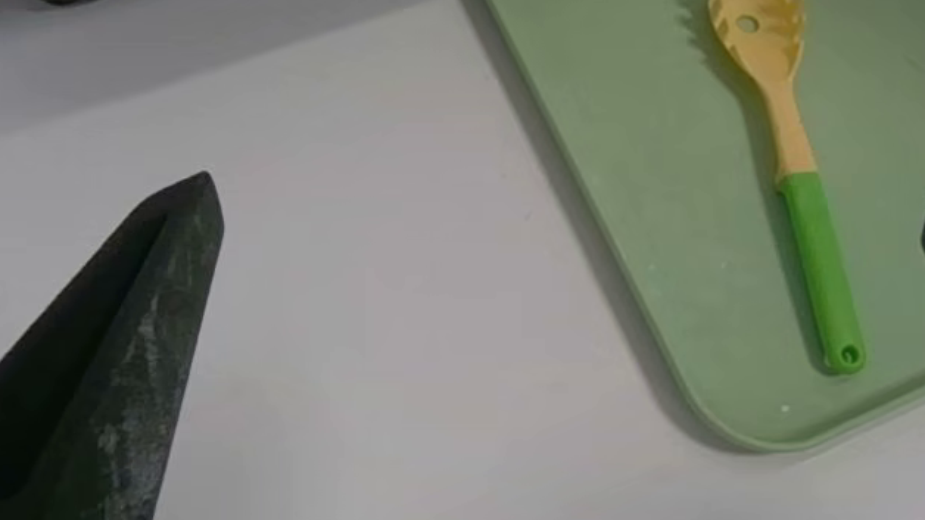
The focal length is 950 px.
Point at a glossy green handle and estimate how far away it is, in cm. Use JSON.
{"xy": [828, 286], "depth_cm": 34.3}
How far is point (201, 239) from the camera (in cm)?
12.0
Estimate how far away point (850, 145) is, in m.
0.38
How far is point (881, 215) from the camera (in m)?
0.37
